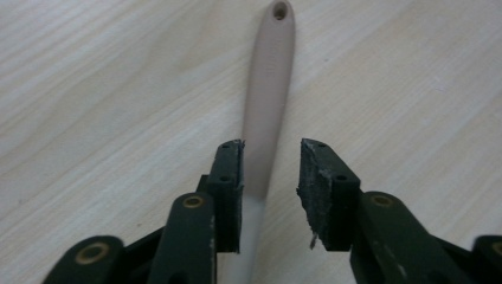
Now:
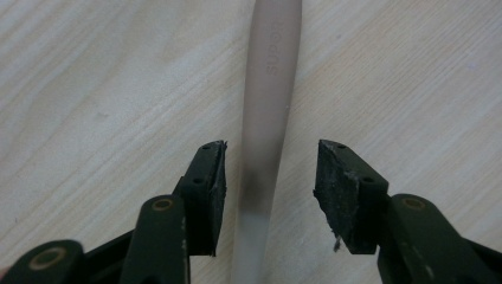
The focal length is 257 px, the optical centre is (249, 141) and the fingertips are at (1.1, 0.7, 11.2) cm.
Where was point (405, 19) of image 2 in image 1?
[380, 50]
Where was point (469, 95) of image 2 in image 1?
[442, 112]
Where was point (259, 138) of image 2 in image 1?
[258, 131]
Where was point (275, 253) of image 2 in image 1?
[269, 253]
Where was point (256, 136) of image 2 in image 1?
[254, 129]
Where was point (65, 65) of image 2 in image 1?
[97, 69]
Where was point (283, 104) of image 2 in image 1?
[279, 102]
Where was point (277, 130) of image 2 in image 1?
[273, 124]
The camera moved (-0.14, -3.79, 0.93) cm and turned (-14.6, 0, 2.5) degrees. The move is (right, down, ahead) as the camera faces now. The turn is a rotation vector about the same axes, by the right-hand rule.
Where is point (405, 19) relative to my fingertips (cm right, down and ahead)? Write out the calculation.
Match in image 1: (380, 50)
Lens distortion: small
Without the rotation = (380, 50) rotated by (14.6, 0, -2.5) degrees = (392, -40)
Shift in y = -40 − 19 = -59 px
Pixels from centre = -40 − 141 = -181 px
Depth = (focal length × move down − pixels from centre × move ahead) ÷ shift = (257 × (-3.79) − (-181) × 0.93) ÷ (-59) = (-974.03 − (-168.33)) ÷ (-59) = -805.7 ÷ (-59) = 13.7 cm
Right of the camera = (x − centre x) × depth ÷ focal length = (405 − 249) × 13.7 ÷ 257 = 8.3 cm
Down from the camera = (y − centre y) × depth ÷ focal length = (19 − 141) × 13.7 ÷ 257 = -6.5 cm
Offset = (right, down, depth) − fingertips = (8.3, -6.5, 13.7) − (1.1, 0.7, 11.2) = (7.2, -7.2, 2.5) cm
Would the fingertips close on that exact spot? no
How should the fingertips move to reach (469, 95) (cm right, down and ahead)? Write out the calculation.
Match in image 1: (442, 112)
Lens distortion: small
Without the rotation = (442, 112) rotated by (14.6, 0, -2.5) degrees = (452, 33)
Shift in y = 33 − 95 = -62 px
Pixels from centre = 33 − 141 = -108 px
Depth = (focal length × move down − pixels from centre × move ahead) ÷ shift = (257 × (-3.79) − (-108) × 0.93) ÷ (-62) = (-974.03 − (-100.44)) ÷ (-62) = -873.59 ÷ (-62) = 14.1 cm
Right of the camera ≈ 12.2 cm
Down from the camera ≈ -2.6 cm
Offset = (right, down, depth) − fingertips = (12.2, -2.6, 14.1) − (1.1, 0.7, 11.2) = (11.1, -3.3, 2.9) cm
Would the fingertips close on that exact spot? no
